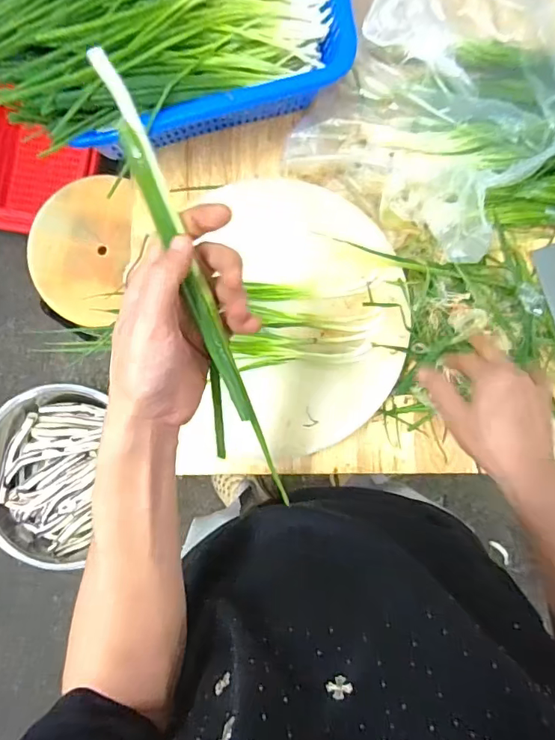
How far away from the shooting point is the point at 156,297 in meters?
0.285

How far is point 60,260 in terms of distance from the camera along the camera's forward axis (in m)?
1.008

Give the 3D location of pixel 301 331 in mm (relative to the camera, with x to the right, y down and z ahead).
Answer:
(30, -49, 654)

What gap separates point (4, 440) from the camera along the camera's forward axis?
1273 mm

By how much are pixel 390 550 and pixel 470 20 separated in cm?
72.3

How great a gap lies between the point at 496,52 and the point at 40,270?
87.1 cm

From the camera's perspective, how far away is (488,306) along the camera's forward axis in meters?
0.654

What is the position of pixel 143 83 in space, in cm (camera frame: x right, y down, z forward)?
(-15.4, -32.4, 56.3)

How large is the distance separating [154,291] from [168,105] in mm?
395

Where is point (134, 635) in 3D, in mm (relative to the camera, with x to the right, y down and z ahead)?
(-100, 186, 320)

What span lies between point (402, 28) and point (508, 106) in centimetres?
16.9

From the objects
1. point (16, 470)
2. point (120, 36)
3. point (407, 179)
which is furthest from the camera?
point (16, 470)

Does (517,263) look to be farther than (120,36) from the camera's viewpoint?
Yes

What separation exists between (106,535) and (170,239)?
20.0 cm

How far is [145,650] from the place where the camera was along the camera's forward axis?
0.322m

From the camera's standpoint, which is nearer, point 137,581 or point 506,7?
point 137,581

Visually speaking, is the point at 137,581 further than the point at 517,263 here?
No

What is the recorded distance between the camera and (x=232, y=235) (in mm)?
663

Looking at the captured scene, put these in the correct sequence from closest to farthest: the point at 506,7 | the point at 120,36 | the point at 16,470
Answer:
the point at 120,36 → the point at 506,7 → the point at 16,470

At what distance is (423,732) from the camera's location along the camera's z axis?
9.43 inches

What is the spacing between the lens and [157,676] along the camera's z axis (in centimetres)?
32.5

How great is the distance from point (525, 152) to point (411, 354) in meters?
0.277

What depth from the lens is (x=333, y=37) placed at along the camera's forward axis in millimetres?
620
